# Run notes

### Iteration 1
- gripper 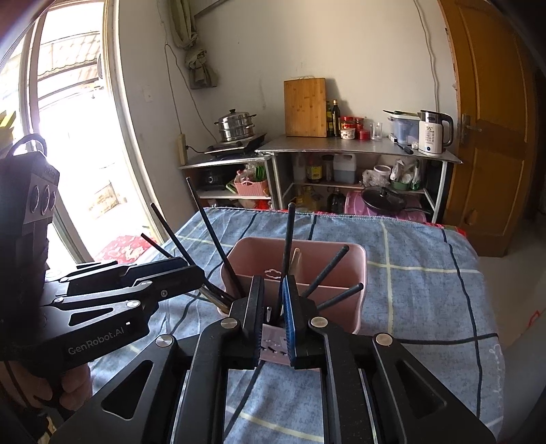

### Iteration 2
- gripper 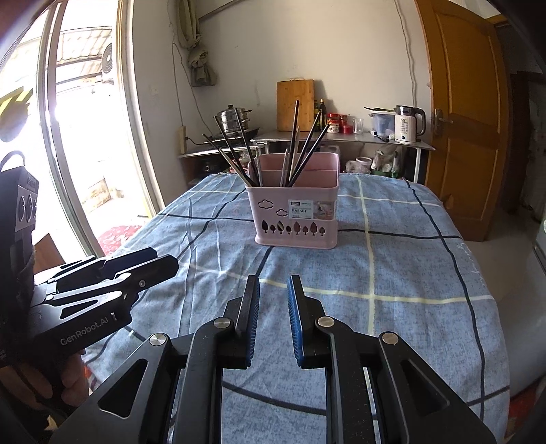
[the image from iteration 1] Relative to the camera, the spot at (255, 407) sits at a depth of 0.19 m.
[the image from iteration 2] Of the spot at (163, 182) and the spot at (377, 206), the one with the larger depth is the spot at (163, 182).
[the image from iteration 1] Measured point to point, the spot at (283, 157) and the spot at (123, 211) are 2.95 m apart.
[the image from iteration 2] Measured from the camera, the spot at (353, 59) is 1.13 m away.
